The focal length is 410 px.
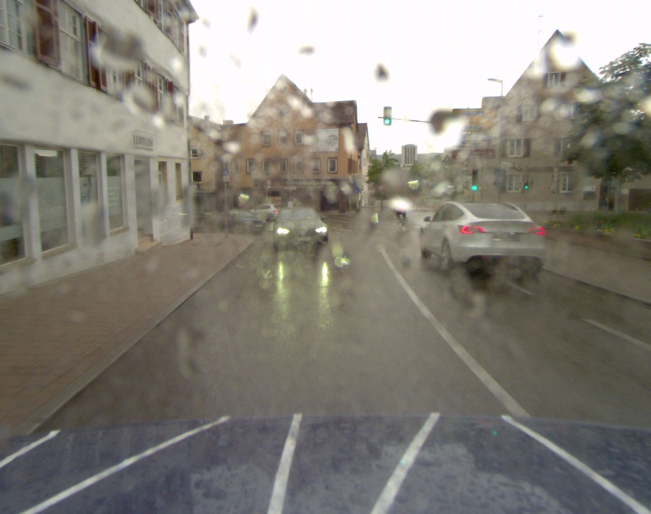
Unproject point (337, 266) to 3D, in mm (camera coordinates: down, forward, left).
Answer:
(201, 11044, -248)

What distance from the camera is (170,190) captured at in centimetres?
1506

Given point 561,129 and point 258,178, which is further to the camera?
point 258,178

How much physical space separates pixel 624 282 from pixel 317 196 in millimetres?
34947

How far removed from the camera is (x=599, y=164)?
16.3 m

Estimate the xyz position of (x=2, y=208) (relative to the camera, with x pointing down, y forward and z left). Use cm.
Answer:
(-79, 630, 537)

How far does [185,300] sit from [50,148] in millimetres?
3942

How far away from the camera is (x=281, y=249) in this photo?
556 inches

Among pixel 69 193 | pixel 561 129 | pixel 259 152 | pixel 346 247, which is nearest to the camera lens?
pixel 69 193

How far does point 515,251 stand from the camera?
7508mm

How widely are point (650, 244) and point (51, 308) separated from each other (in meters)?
13.8

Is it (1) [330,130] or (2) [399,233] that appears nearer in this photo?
(2) [399,233]

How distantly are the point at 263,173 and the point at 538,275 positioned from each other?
3765 cm

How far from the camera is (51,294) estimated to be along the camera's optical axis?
6987 mm

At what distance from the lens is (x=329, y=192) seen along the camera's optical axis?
144ft

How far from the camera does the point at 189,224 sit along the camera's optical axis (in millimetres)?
17921

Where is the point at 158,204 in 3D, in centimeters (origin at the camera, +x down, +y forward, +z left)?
(-184, 1363, 588)

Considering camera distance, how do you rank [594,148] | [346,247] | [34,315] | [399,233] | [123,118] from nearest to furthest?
[34,315]
[123,118]
[346,247]
[594,148]
[399,233]

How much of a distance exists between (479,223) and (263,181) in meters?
36.8

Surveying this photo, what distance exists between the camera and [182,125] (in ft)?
53.6

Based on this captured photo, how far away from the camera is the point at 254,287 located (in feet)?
27.7

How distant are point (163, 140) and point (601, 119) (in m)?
17.8

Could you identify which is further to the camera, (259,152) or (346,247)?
(259,152)
